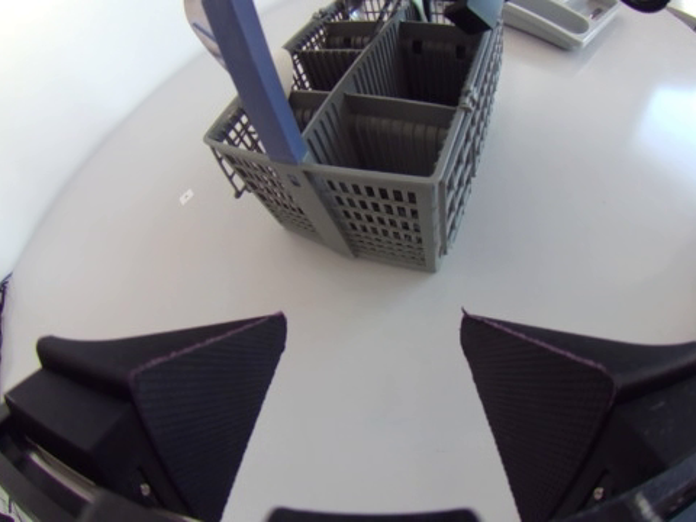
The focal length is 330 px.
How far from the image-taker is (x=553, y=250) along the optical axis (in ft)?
0.71

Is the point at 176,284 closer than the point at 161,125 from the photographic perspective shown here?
Yes

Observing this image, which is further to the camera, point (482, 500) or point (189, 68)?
point (189, 68)

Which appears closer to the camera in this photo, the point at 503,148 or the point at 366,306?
the point at 366,306

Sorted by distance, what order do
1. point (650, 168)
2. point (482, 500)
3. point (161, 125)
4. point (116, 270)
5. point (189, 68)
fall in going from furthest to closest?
point (189, 68)
point (161, 125)
point (116, 270)
point (650, 168)
point (482, 500)

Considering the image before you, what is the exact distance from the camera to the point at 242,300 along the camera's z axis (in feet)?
0.88

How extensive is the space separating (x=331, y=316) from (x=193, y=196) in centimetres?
22.1

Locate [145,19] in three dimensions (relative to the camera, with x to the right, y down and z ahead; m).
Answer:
(-0.398, -0.441, 0.406)

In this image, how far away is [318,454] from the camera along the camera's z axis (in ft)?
0.67

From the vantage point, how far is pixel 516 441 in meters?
0.07

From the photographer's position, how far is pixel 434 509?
16.9 cm

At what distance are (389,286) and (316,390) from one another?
0.308 feet

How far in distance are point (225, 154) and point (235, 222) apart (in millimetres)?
112

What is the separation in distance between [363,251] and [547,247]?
14.2 cm

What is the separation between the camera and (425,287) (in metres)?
0.23

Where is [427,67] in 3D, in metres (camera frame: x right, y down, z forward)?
(0.065, -0.164, 0.239)

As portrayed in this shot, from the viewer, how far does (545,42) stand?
0.31 metres

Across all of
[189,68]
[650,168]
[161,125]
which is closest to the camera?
[650,168]

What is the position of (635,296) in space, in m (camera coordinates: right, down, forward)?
(0.220, 0.033, 0.181)

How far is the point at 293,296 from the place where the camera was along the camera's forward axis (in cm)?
25.8

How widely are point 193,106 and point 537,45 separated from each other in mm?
509

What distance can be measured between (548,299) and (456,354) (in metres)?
0.08

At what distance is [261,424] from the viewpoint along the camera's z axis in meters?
0.22
